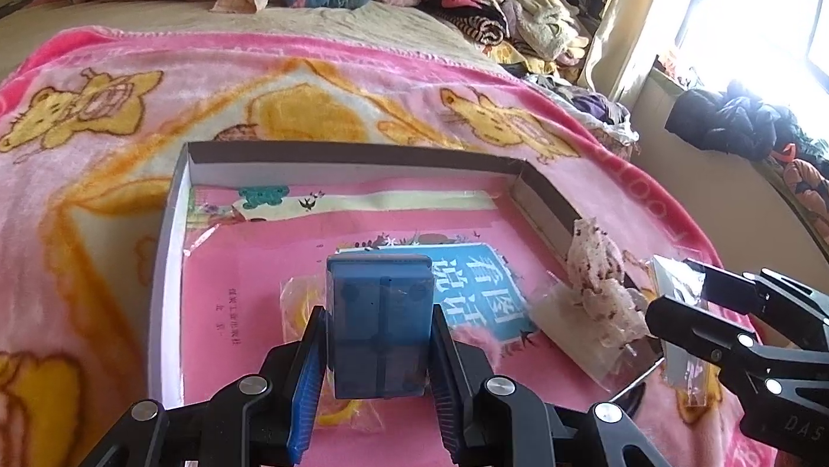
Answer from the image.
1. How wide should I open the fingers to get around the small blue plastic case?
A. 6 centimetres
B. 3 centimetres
B
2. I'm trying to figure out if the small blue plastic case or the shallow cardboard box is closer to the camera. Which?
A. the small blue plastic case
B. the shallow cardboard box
A
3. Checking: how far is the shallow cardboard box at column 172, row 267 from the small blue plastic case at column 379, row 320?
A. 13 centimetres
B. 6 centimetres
A
